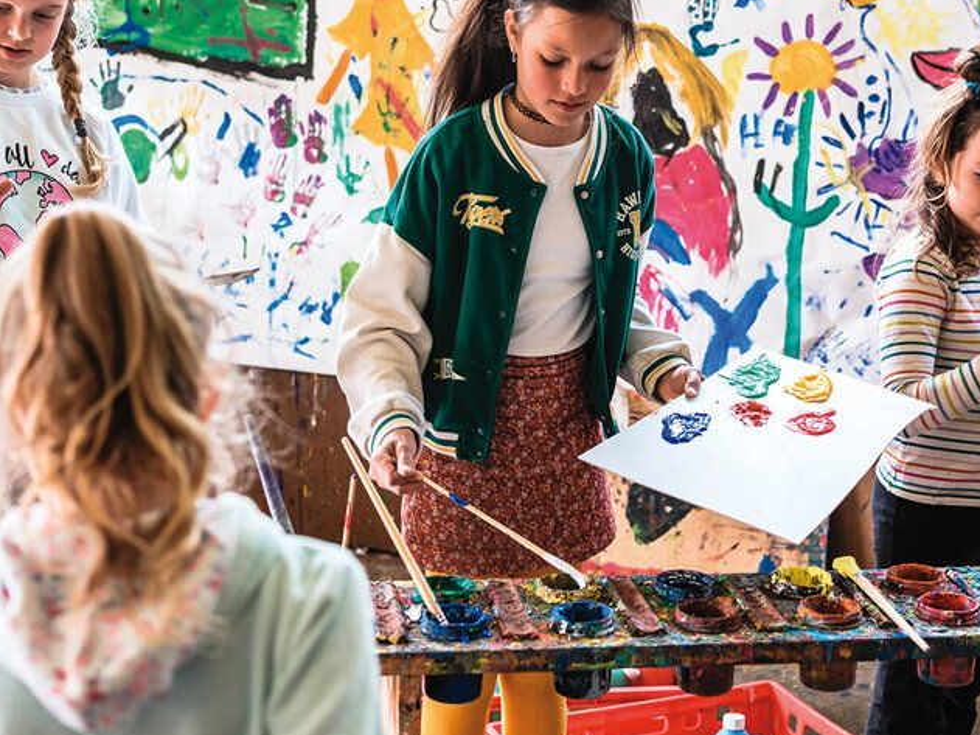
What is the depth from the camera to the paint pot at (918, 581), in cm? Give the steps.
Opposite edges: (884, 579), (945, 579)
Real span across the view ≈ 8.4 cm
Span in pixels = 945 − 884 = 61 px
Focal length ≈ 1500 px
Distance = focal length × real span / span in pixels = 1500 × 8.4 / 61 = 206.6 cm
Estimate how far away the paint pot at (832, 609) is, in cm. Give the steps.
Opposite edges: (796, 611), (861, 611)
Real span across the view ≈ 8.6 cm
Span in pixels = 861 − 796 = 65 px
Distance = focal length × real span / span in pixels = 1500 × 8.6 / 65 = 198.5 cm
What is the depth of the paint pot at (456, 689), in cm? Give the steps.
Opposite edges: (423, 688), (482, 688)
Real span across the view ≈ 7.5 cm
Span in pixels = 482 − 423 = 59 px
Distance = focal length × real span / span in pixels = 1500 × 7.5 / 59 = 190.7 cm
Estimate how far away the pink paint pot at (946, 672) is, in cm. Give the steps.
Opposite edges: (917, 671), (975, 671)
Real span across the view ≈ 7.5 cm
Span in pixels = 975 − 917 = 58 px
Distance = focal length × real span / span in pixels = 1500 × 7.5 / 58 = 194.0 cm
